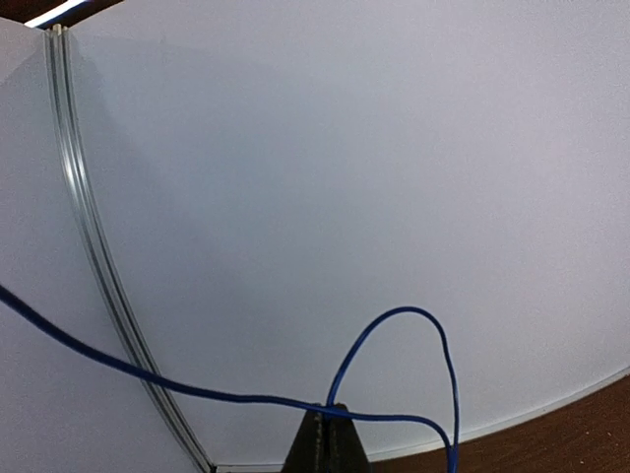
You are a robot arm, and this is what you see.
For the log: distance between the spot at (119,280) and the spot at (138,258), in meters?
About 0.060 meters, straight-line.
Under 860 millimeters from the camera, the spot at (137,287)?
yes
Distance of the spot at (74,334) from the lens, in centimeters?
37.9 centimeters from the camera.
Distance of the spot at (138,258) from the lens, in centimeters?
I'd estimate 47.9 centimeters.
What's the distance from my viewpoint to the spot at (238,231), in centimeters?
The camera is 47.2 centimeters from the spot at (238,231).
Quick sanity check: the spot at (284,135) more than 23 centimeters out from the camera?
yes
